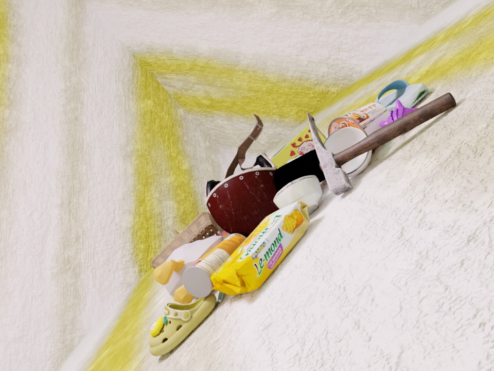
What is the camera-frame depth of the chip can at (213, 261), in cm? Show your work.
Opposite edges: (235, 233), (194, 297)
Physical size across the line of sight ≈ 18.3 cm
Apparent size = sqrt((235 - 194)^2 + (297 - 233)^2) = 76 px
Focal length ≈ 470 px
Depth = focal length * physical size / apparent size = 470 * 18.3 / 76 = 113.2 cm
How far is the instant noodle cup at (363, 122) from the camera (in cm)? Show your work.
Opposite edges: (325, 142), (389, 114)
Physical size across the line of sight ≈ 17.0 cm
Apparent size = sqrt((389 - 325)^2 + (142 - 114)^2) = 70 px
Depth = focal length * physical size / apparent size = 470 * 17.0 / 70 = 114.1 cm
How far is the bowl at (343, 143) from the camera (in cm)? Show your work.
Opposite edges: (336, 130), (365, 168)
Physical size across the line of sight ≈ 10.8 cm
Apparent size = sqrt((365 - 336)^2 + (168 - 130)^2) = 48 px
Depth = focal length * physical size / apparent size = 470 * 10.8 / 48 = 105.8 cm
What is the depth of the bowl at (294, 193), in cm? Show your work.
Opposite edges: (275, 195), (322, 195)
Physical size across the line of sight ≈ 10.9 cm
Apparent size = 322 - 275 = 47 px
Depth = focal length * physical size / apparent size = 470 * 10.9 / 47 = 109.0 cm
